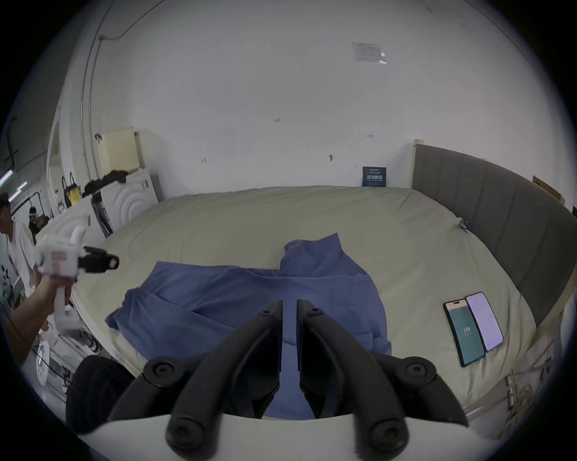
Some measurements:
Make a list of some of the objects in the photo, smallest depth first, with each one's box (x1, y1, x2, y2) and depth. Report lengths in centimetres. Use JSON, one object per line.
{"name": "blue cloth garment", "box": [106, 234, 391, 420], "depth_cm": 30.7}
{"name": "dark blue sign", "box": [362, 167, 386, 187], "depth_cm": 105.6}

